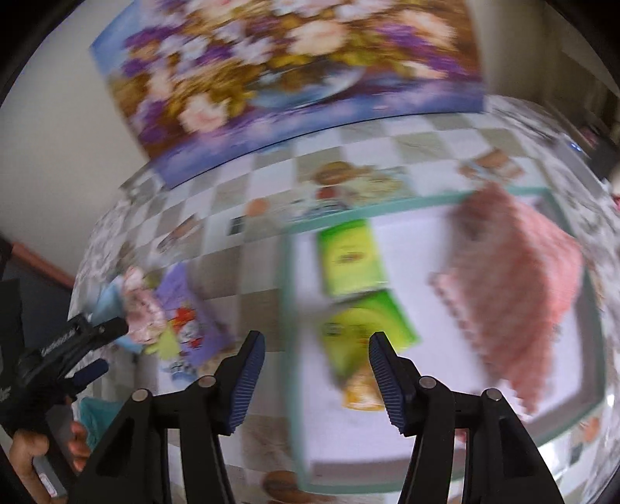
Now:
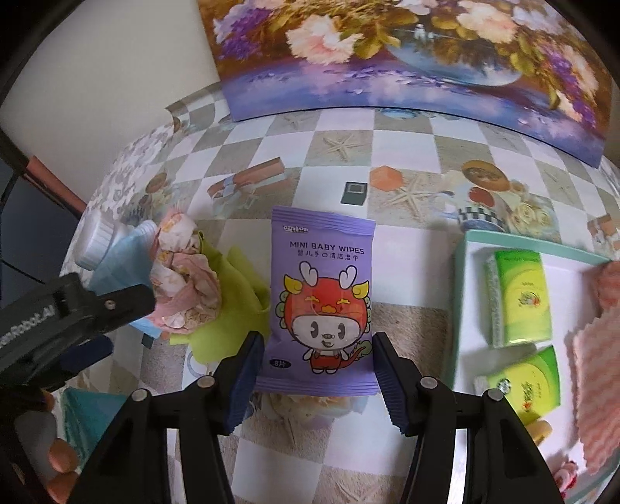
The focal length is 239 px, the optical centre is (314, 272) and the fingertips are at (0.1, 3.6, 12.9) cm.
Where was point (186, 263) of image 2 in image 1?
[142, 295]
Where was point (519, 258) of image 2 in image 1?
[337, 230]
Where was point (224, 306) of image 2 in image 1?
[168, 318]
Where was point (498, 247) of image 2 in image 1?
[321, 229]
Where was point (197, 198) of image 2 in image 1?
[151, 255]
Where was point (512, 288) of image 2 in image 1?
[330, 254]
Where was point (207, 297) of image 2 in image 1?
[157, 315]
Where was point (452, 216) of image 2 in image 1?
[299, 218]
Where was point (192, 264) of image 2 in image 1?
[145, 295]
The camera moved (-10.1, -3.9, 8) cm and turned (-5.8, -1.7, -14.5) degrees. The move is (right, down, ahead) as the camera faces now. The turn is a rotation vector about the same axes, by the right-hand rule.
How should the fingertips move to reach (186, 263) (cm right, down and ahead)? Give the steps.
Match in image 1: (142, 295)
Lens distortion: too large to triangulate
Estimated depth ≈ 14.4 cm
Right of the camera ≈ -8.5 cm
Down from the camera ≈ -0.6 cm
From the fingertips = (right, down, depth) − fingertips = (-8.5, -0.6, 14.4) − (0.1, 3.6, 12.9) = (-8.6, -4.2, 1.5) cm
Between the fingers? no
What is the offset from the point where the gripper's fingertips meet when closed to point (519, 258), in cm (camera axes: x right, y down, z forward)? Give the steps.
Match in image 1: (337, 230)
Lens distortion: too large to triangulate
Estimated depth ≈ 11.7 cm
Right of the camera ≈ 13.9 cm
Down from the camera ≈ -0.9 cm
From the fingertips = (right, down, depth) − fingertips = (13.9, -0.9, 11.7) − (0.1, 3.6, 12.9) = (13.8, -4.5, -1.2) cm
Between the fingers? no
